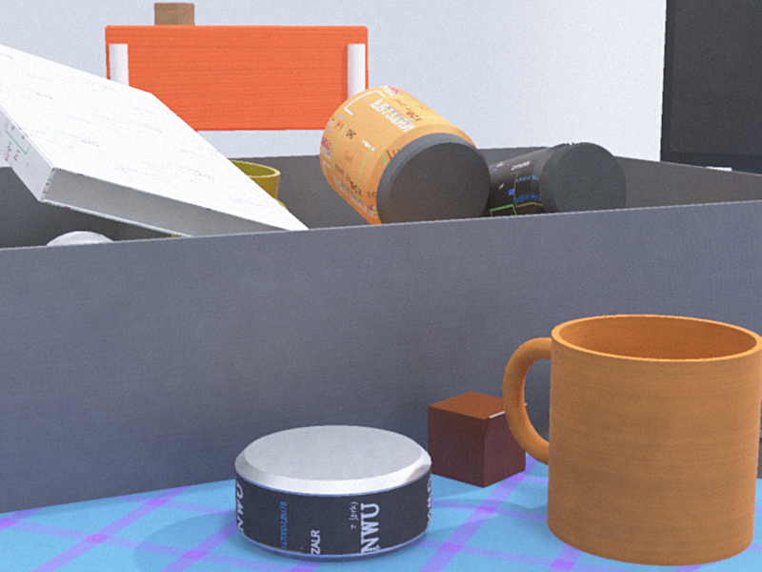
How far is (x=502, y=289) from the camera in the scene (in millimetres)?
673

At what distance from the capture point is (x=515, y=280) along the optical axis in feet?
2.22

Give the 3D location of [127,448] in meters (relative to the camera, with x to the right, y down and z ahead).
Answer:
(-0.119, 0.076, 0.601)

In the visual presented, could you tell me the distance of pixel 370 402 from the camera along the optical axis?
0.65 metres

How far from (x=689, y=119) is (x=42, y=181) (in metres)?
0.62

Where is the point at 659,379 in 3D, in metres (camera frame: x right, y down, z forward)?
(0.110, 0.037, 0.510)

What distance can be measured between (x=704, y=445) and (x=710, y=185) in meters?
0.45

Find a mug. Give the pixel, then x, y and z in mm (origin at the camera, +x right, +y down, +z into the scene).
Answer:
(647, 436), at (107, 60, 515)

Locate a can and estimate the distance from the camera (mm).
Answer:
[332, 493], 517 mm

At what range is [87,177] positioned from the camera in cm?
65.7

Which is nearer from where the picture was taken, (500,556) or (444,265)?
(500,556)

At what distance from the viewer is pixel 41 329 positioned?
1.885 feet

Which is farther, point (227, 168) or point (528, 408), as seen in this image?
point (227, 168)

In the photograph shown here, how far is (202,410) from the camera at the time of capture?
0.61 metres

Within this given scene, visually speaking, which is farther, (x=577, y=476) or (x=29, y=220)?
(x=29, y=220)

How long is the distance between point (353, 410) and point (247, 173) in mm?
344

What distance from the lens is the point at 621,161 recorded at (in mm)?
1026

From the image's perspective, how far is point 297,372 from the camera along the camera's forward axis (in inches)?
24.86

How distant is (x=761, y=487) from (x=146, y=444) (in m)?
0.29
